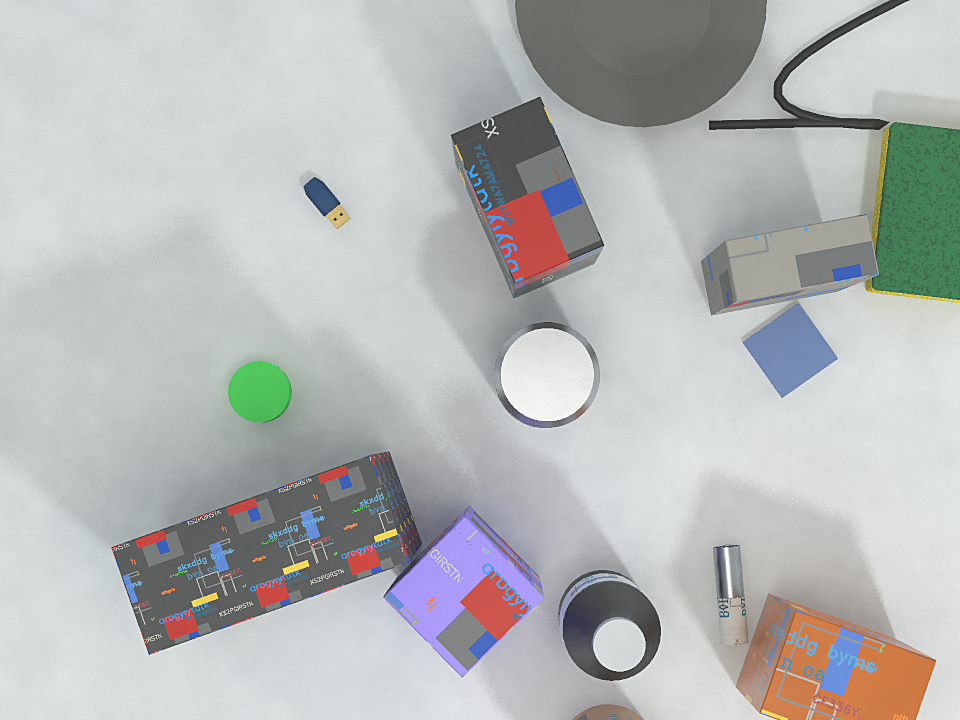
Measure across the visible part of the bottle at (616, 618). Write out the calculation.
Real size ≈ 5.8 cm
Edges: (568, 651), (647, 599)
Apparent size = sqrt((647 - 568)^2 + (651 - 599)^2) = 95 px
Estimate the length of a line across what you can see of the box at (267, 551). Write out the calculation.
Real size ≈ 6.5 cm
Edges: (249, 498), (287, 605)
Apparent size = sqrt((287 - 249)^2 + (605 - 498)^2) = 114 px
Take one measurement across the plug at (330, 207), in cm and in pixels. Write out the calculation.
Real size ≈ 3.6 cm
Edges: (309, 182), (343, 223)
Apparent size = sqrt((343 - 309)^2 + (223 - 182)^2) = 53 px
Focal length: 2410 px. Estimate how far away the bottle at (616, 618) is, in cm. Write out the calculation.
Depth = focal length * real size / apparent size = 2410 * 5.8 / 95 = 147.1 cm
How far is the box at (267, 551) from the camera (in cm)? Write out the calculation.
Depth = focal length * real size / apparent size = 2410 * 6.5 / 114 = 137.4 cm
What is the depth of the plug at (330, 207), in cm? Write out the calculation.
Depth = focal length * real size / apparent size = 2410 * 3.6 / 53 = 163.7 cm
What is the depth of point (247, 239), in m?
1.63
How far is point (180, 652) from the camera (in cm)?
162.1
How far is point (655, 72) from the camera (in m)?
1.62
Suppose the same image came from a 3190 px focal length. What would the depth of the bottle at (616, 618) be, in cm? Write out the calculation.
Depth = focal length * real size / apparent size = 3190 * 5.8 / 95 = 194.8 cm
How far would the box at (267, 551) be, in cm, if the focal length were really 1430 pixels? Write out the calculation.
Depth = focal length * real size / apparent size = 1430 * 6.5 / 114 = 81.5 cm
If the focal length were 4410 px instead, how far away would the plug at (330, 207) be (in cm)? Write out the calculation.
Depth = focal length * real size / apparent size = 4410 * 3.6 / 53 = 299.5 cm
